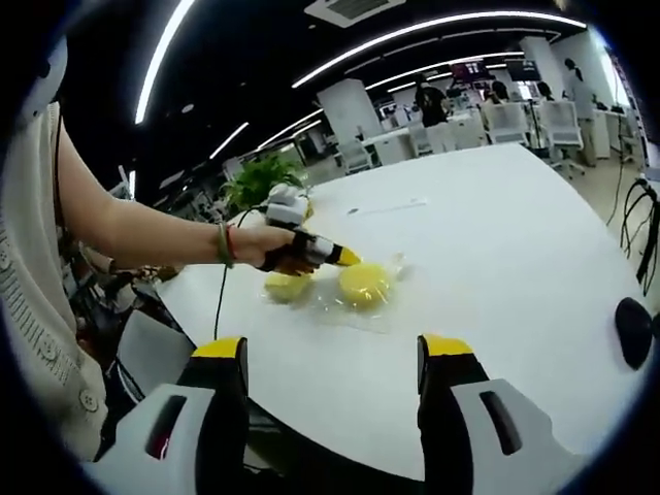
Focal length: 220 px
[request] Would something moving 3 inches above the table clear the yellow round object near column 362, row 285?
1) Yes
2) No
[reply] 1
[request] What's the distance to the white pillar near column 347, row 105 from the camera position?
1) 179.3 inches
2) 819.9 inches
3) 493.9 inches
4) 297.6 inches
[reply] 1
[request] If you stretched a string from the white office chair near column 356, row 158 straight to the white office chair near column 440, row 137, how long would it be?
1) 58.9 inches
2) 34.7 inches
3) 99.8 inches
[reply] 1
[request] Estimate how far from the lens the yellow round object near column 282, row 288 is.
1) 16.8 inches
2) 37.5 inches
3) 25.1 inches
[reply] 1
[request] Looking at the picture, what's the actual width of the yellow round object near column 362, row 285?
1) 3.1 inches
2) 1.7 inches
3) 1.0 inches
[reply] 1
